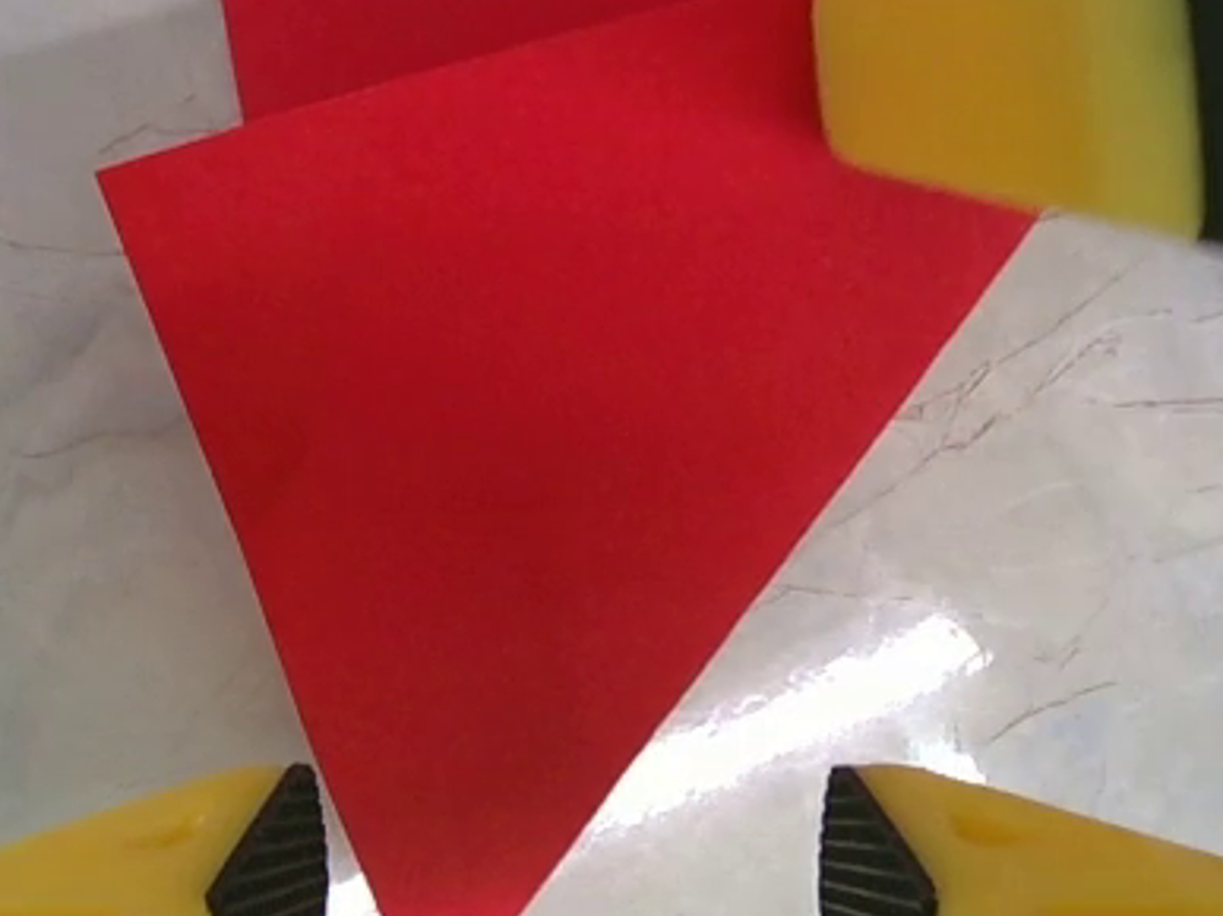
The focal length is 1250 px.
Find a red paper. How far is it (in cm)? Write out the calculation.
Location: (538, 326)
Endpoints: (263, 601), (933, 355)
Size in the image = √((933 − 263)² + (601 − 355)²) = 714 px
Actual size ≈ 7.8 cm
Depth = focal length × actual size / size in the image = 1250 × 7.8 / 714 = 13.7 cm
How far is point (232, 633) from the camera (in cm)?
12.3
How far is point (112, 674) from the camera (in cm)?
12.0
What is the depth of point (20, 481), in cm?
11.8
